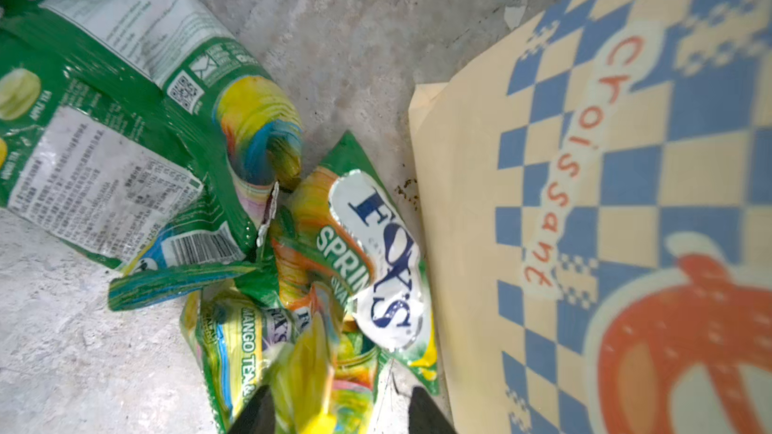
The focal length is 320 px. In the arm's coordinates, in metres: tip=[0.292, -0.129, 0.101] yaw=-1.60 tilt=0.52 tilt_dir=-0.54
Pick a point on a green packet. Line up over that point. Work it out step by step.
Green packet: pixel (87, 100)
Where the gripper would land: (318, 364)
Offset right in the image: about -0.083 m
Offset up in the image: about 0.094 m
Image right, in the arm's axes = (cos(yaw), sin(yaw)) = (cos(-1.60), sin(-1.60)) = (-0.029, -1.000)
Image up, in the arm's axes = (-sin(yaw), cos(yaw)) = (1.000, -0.029)
Move = offset right * image right + offset up * image up = -0.083 * (-0.029, -1.000) + 0.094 * (1.000, -0.029) = (0.096, 0.080) m
New position = tip + move = (0.292, -0.129) + (0.096, 0.080) = (0.388, -0.049) m
Length of the move = sqrt(0.096^2 + 0.080^2) = 0.125 m
Lined up to begin with (within 0.02 m)? 0.125 >= 0.02, so no
